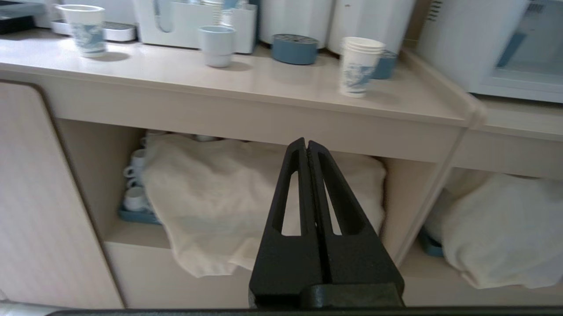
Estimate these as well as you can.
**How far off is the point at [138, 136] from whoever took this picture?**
92.5 cm

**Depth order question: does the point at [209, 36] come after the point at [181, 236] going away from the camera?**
No

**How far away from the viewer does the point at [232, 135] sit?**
58.5 cm

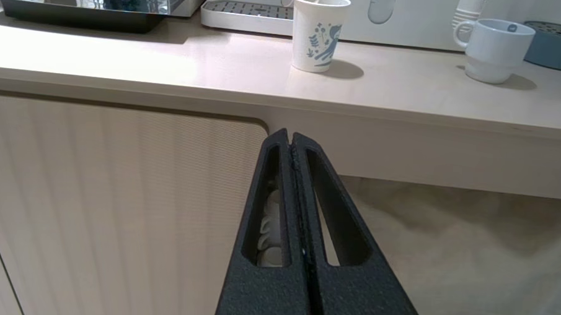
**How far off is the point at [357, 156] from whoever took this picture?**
52.2 cm

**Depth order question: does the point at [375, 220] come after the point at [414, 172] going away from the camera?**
Yes

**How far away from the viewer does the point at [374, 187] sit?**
82.3 cm

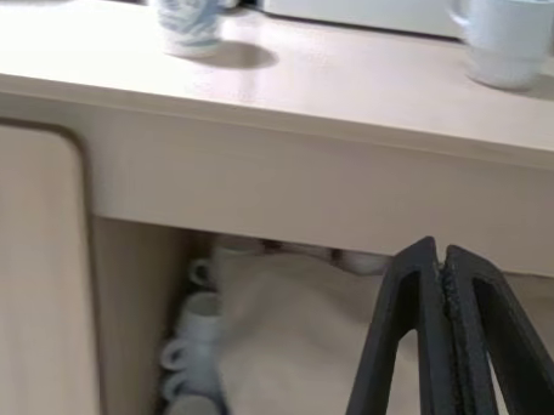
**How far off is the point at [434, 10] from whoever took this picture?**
76.4 cm

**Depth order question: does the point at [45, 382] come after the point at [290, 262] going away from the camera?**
No

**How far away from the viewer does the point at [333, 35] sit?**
75.2 cm

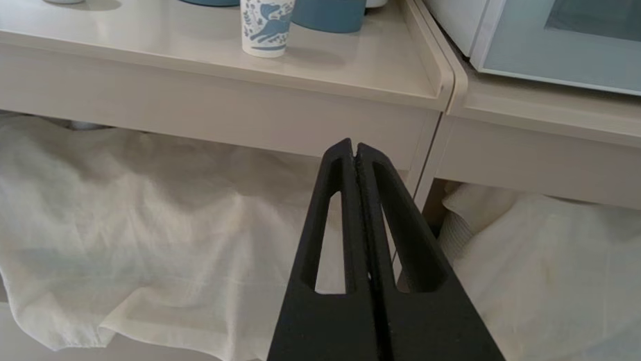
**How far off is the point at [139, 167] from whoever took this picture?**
78.1 cm

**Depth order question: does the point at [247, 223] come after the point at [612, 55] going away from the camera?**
Yes

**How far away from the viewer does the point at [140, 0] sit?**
66.1 cm

